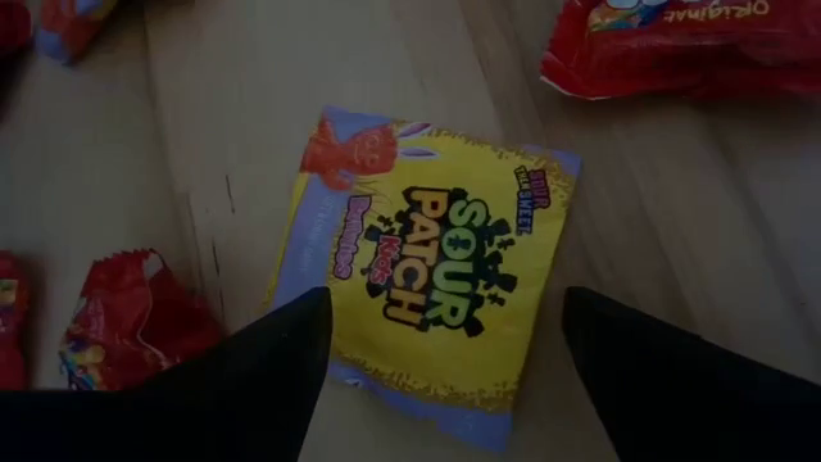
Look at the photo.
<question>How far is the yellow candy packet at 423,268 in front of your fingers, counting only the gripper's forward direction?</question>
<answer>I'd say 0.6 cm.</answer>
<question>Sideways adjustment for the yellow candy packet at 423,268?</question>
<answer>About 0.8 cm left.</answer>
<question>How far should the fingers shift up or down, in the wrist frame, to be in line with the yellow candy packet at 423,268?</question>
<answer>Should be 0.7 cm up.</answer>
